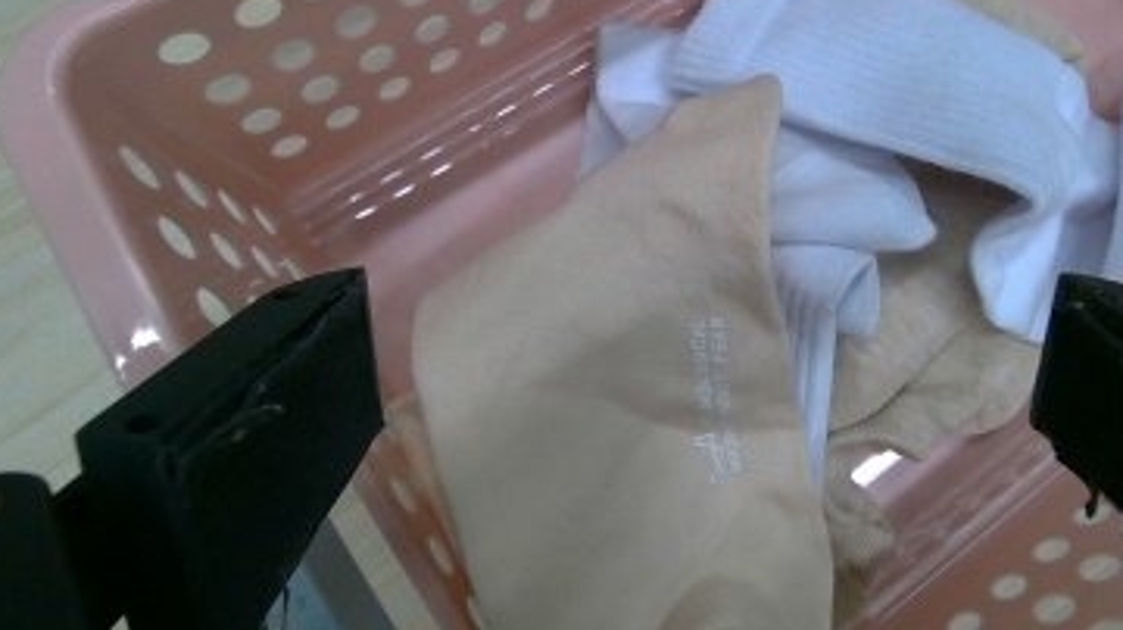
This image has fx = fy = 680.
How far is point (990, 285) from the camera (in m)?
0.164
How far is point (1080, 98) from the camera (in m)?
0.193
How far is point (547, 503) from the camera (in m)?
0.142
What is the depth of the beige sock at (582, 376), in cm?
14.5
